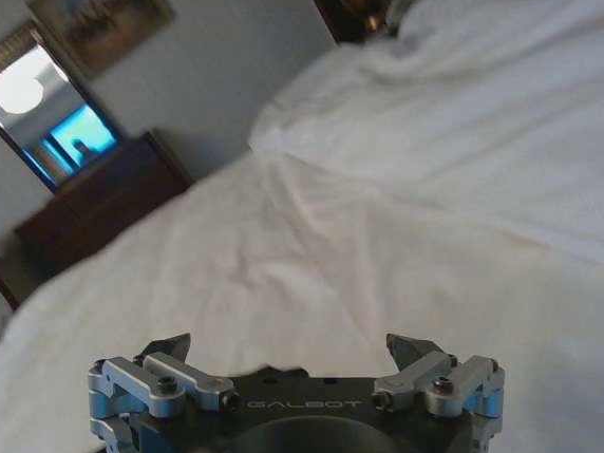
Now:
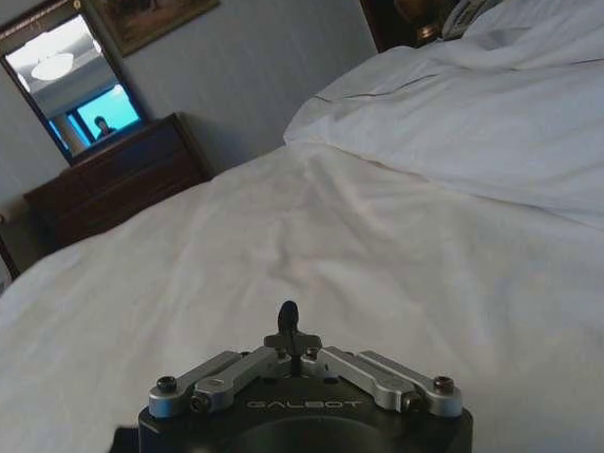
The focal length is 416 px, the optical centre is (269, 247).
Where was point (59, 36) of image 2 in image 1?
[23, 68]
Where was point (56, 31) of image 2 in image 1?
[19, 64]
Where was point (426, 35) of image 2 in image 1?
[373, 24]
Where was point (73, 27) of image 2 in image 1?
[35, 58]
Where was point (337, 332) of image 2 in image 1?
[279, 320]
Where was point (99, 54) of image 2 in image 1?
[65, 81]
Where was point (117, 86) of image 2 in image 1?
[87, 109]
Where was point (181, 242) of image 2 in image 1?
[160, 259]
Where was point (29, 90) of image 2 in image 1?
[1, 125]
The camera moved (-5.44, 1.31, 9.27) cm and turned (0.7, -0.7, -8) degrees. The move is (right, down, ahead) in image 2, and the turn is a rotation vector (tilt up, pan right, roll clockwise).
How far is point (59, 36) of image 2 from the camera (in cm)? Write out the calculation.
In image 1: (23, 68)
Lens distortion: small
Without the rotation = (23, 68) rotated by (-0.7, 0.7, 8) degrees = (58, 43)
Parallax in y = 43 − 36 = 7 px, too small to triangulate
Depth by eye ≈ 283.5 cm
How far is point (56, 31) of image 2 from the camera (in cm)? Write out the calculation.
In image 1: (19, 64)
Lens distortion: small
Without the rotation = (19, 64) rotated by (-0.7, 0.7, 8) degrees = (54, 39)
Parallax in y = 39 − 31 = 8 px, too small to triangulate
Depth by eye ≈ 282.3 cm
